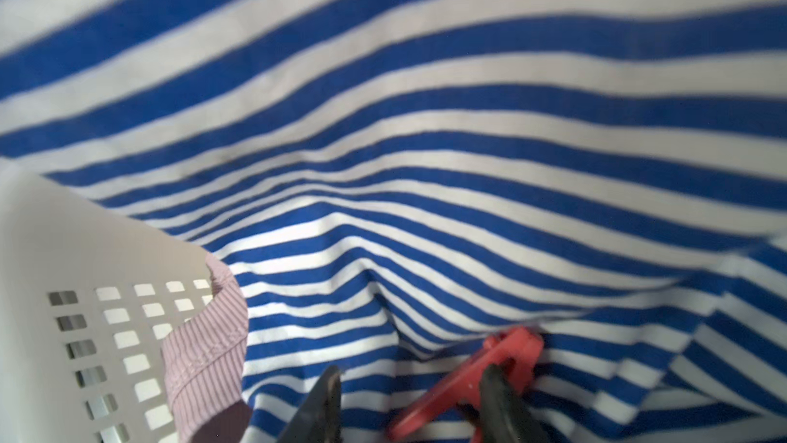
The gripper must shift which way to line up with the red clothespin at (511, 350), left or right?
Right, as far as I can tell.

